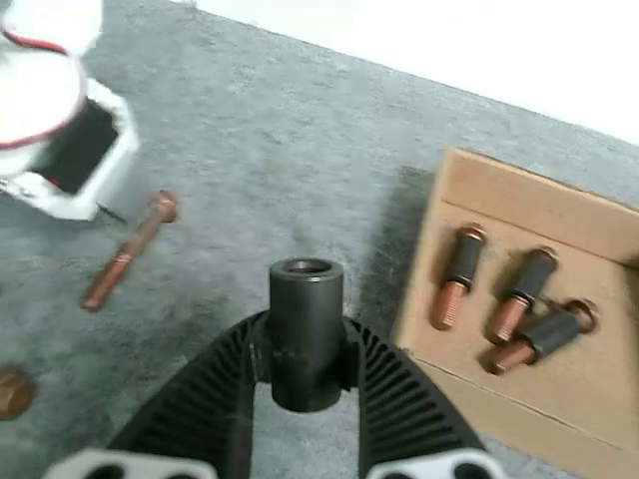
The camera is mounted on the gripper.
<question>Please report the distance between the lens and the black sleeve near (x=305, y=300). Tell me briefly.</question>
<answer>The black sleeve near (x=305, y=300) is at a depth of 4.3 inches.</answer>
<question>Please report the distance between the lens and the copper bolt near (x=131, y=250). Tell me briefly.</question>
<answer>The copper bolt near (x=131, y=250) is at a depth of 8.7 inches.</answer>
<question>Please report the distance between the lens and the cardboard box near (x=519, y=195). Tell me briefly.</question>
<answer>The cardboard box near (x=519, y=195) is at a depth of 11.1 inches.</answer>
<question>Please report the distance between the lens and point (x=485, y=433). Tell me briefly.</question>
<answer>Point (x=485, y=433) is at a depth of 7.8 inches.</answer>
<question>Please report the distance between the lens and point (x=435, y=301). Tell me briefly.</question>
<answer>Point (x=435, y=301) is at a depth of 9.6 inches.</answer>
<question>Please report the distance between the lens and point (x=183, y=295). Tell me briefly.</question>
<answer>Point (x=183, y=295) is at a depth of 8.6 inches.</answer>
